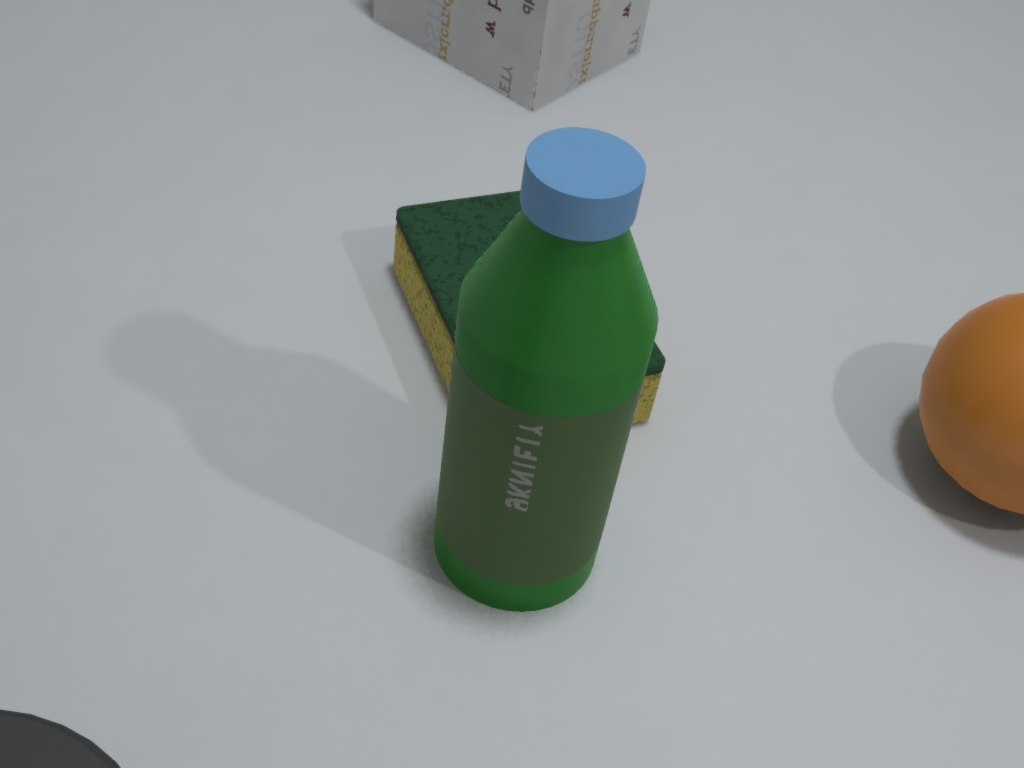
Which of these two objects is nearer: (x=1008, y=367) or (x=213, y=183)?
(x=1008, y=367)

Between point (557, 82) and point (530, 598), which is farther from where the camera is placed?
point (557, 82)

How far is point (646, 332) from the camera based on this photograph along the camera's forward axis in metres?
0.317

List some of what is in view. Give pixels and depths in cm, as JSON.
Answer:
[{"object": "bottle", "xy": [546, 377], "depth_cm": 30.8}]

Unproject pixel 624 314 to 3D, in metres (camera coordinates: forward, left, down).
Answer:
(0.308, -0.029, -0.018)

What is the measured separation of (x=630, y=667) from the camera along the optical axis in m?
0.375

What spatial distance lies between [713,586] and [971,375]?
114mm

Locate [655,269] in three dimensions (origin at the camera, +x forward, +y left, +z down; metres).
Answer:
(0.515, -0.062, -0.050)

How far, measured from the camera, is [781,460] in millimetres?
444

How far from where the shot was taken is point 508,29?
57.4cm

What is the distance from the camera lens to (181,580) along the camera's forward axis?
0.379 metres

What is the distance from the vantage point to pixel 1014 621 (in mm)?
404

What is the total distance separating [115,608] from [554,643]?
13.7 cm

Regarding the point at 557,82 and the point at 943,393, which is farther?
the point at 557,82

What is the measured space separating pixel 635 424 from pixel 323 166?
197 mm

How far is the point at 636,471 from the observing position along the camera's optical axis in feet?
1.419

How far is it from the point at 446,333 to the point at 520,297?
135 mm

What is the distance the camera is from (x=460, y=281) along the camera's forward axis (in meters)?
0.445
